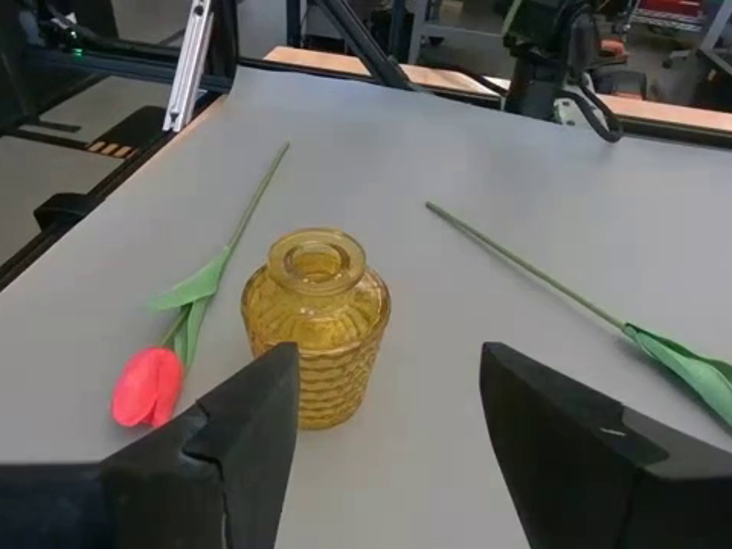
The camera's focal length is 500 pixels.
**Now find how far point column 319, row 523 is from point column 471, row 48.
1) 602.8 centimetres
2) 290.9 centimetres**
2) 290.9 centimetres

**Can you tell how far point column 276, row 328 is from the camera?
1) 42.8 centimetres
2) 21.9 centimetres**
2) 21.9 centimetres

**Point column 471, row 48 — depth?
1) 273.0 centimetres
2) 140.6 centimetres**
1) 273.0 centimetres

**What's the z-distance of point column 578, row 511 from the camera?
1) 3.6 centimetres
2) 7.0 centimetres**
2) 7.0 centimetres

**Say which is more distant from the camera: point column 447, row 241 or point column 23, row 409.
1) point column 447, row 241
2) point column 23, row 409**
1) point column 447, row 241

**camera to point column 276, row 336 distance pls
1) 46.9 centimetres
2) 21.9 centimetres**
2) 21.9 centimetres

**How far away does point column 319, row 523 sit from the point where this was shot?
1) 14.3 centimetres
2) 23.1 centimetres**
2) 23.1 centimetres

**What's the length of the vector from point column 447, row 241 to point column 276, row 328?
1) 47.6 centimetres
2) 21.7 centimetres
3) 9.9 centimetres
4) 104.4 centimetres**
2) 21.7 centimetres

